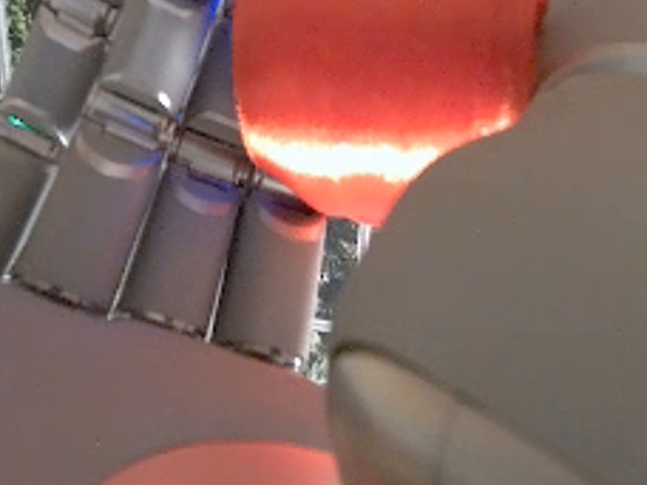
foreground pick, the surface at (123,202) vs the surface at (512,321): The surface at (512,321)
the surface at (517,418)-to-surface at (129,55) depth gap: 0.051 m
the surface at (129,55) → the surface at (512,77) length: 0.060 m
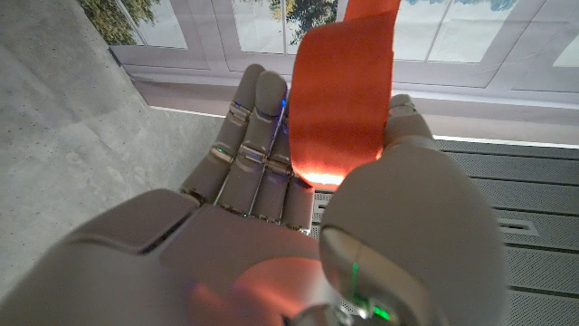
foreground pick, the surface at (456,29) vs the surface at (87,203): The surface at (456,29)
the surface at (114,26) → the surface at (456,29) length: 0.824 m
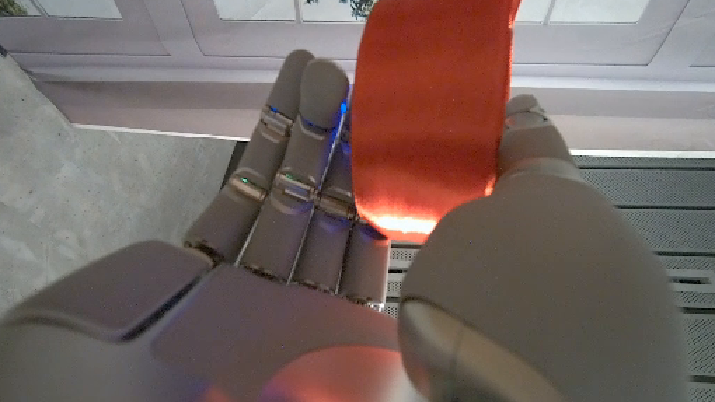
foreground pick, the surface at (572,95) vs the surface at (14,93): The surface at (572,95)
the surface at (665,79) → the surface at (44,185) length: 1.163 m
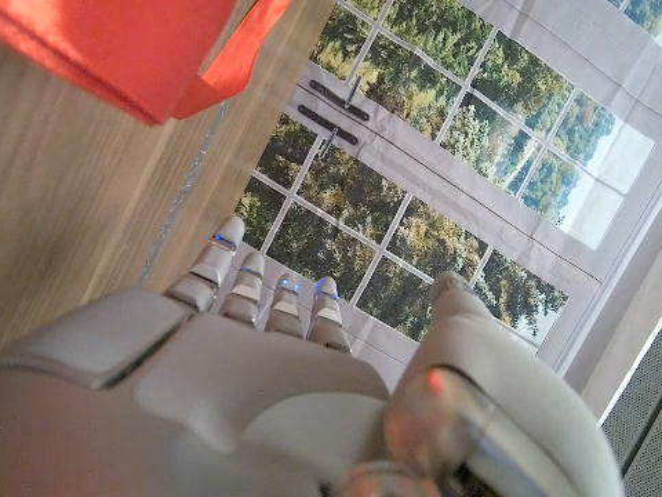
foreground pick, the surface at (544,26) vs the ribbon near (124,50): The ribbon near (124,50)
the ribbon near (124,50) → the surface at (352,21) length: 0.644 m
